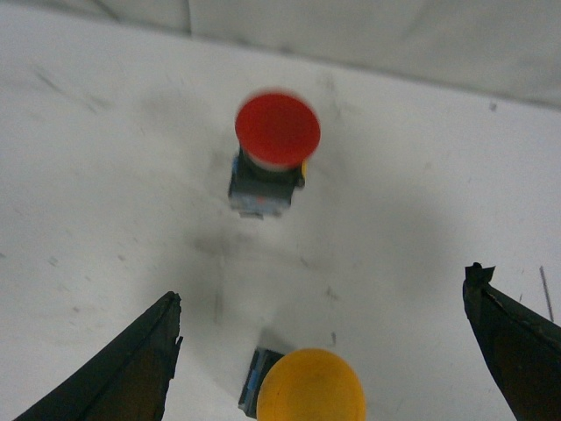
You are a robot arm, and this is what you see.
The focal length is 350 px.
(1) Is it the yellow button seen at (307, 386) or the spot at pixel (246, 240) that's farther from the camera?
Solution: the spot at pixel (246, 240)
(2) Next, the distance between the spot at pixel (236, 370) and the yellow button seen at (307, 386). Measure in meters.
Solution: 0.078 m
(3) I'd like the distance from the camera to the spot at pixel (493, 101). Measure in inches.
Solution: 11.4 in
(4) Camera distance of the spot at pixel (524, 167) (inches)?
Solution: 10.7 in
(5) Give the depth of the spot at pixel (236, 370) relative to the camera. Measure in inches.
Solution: 7.2 in
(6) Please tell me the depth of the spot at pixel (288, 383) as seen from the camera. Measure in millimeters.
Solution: 117 mm
